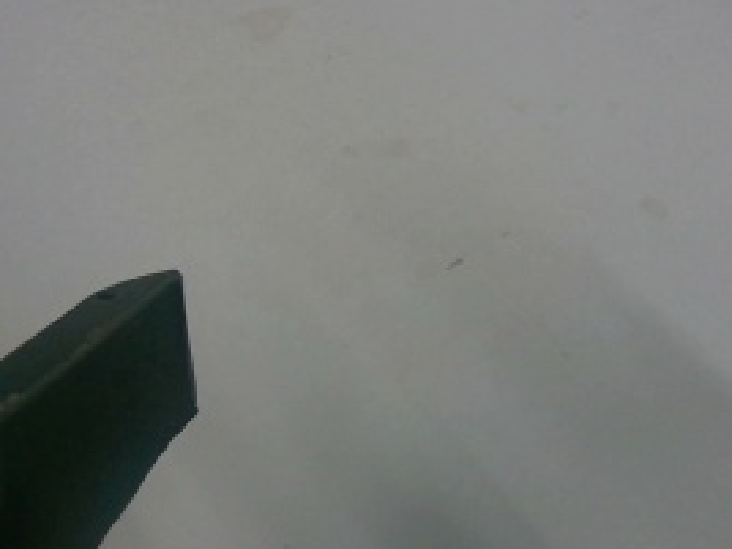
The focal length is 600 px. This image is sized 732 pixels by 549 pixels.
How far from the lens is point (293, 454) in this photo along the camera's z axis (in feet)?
0.518

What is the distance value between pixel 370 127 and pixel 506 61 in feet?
0.207

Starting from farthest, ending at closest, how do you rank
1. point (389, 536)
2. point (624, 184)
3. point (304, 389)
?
point (624, 184)
point (304, 389)
point (389, 536)

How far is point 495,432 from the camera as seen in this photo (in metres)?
0.156

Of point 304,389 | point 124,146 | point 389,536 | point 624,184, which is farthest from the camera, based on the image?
point 124,146

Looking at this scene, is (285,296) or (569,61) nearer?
(285,296)

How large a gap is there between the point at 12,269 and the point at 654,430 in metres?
0.194

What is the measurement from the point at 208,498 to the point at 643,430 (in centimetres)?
11.4

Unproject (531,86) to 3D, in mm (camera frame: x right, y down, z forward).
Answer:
(63, -72, 219)

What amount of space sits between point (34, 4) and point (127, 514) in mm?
220

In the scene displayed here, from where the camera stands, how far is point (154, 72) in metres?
0.235

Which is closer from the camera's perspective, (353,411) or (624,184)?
(353,411)

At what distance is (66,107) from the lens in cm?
22.8

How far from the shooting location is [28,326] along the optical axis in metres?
0.183

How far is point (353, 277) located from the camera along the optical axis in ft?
0.601

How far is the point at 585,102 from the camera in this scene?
213mm

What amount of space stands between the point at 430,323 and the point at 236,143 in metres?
0.097

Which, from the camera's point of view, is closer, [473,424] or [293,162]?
[473,424]

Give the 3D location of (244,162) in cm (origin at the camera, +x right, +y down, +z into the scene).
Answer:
(-4.1, -3.9, 20.9)

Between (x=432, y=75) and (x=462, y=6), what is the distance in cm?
4.4

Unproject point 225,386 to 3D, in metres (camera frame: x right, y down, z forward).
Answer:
(-0.038, 0.031, 0.169)

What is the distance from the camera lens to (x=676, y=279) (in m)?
0.174

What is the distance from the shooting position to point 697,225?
0.183m
